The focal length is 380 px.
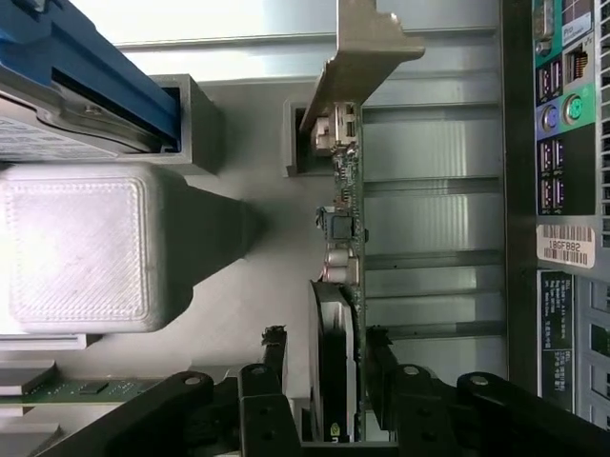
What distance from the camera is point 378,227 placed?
20.4 centimetres

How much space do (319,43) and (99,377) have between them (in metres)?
0.217

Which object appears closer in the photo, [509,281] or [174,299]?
[174,299]

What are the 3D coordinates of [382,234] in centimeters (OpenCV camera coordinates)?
(4.3, 0.1, 20.4)

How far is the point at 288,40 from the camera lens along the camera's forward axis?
19.9cm

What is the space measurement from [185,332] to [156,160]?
0.313 feet

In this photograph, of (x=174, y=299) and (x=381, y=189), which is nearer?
(x=174, y=299)

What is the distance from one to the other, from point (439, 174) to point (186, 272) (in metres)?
0.164

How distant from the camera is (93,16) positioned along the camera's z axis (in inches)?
7.90

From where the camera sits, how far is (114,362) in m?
0.203

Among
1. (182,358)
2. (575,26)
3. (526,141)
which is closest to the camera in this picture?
(575,26)

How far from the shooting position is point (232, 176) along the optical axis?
199 millimetres

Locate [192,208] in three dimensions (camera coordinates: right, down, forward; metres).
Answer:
(-0.024, -0.005, 0.080)

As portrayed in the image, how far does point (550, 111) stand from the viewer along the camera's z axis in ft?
0.561

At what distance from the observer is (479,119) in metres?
0.198

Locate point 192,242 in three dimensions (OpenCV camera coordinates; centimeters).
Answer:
(-2.4, 0.2, 7.9)

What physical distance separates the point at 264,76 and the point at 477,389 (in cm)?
17.6

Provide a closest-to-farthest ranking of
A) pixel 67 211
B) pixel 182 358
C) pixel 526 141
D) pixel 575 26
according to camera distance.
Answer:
pixel 67 211 → pixel 575 26 → pixel 526 141 → pixel 182 358

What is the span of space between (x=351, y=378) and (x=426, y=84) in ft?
0.512

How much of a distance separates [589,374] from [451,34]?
0.186 m

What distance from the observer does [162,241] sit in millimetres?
62

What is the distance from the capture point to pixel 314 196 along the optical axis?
19.9cm
